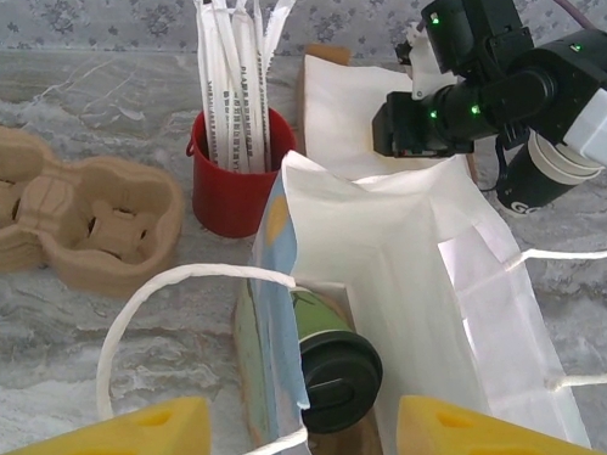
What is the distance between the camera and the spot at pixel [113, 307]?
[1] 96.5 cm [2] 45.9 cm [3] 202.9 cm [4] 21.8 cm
[2] 45.9 cm
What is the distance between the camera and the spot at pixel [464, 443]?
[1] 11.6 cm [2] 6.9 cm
[2] 6.9 cm
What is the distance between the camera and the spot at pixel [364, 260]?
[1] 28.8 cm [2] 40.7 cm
[2] 40.7 cm
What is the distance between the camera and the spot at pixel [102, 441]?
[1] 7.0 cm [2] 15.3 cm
[1] 7.0 cm
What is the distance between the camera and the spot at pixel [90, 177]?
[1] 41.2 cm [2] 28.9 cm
[1] 41.2 cm
